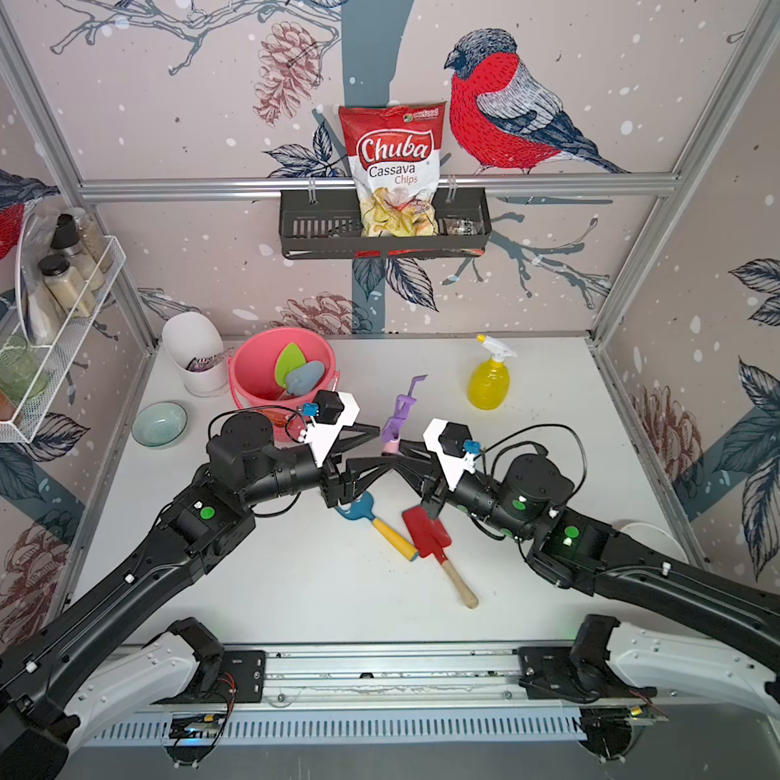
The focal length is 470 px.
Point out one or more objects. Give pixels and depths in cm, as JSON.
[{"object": "yellow spray bottle", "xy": [490, 379], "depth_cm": 102.1}, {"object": "white paper cup", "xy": [193, 341], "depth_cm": 105.0}, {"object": "red cassava chips bag", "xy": [393, 151], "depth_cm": 81.5}, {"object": "small green ceramic bowl", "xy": [153, 423], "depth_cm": 102.9}, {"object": "aluminium base rail", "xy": [395, 693], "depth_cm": 73.6}]
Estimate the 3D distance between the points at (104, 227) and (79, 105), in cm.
24.1
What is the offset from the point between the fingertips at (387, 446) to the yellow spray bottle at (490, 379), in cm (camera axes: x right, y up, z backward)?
25.3, 8.6, -38.4
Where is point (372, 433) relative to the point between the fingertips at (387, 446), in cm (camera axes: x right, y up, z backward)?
-1.9, 1.5, -1.7
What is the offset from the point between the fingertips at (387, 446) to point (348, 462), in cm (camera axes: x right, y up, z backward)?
-5.2, -1.0, 6.6
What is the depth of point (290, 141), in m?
0.92
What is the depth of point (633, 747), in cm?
68.7
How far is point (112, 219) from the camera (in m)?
1.01
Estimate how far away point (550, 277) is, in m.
1.19
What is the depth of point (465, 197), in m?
0.94
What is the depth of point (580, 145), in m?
0.93
